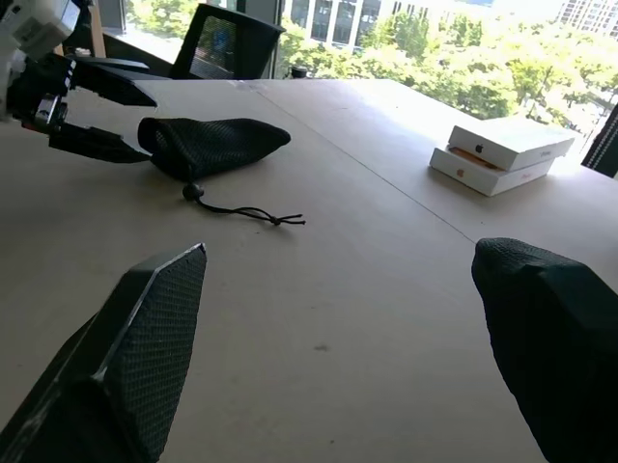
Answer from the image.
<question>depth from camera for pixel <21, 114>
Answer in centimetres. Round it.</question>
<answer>About 30 cm</answer>
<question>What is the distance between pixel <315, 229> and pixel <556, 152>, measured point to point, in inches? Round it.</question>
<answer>About 16 in</answer>
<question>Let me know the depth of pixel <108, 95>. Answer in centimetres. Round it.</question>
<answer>About 36 cm</answer>
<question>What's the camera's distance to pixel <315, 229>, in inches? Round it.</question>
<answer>About 14 in</answer>
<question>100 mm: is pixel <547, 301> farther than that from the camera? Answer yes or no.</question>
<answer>No</answer>
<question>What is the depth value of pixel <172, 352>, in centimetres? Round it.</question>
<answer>About 8 cm</answer>
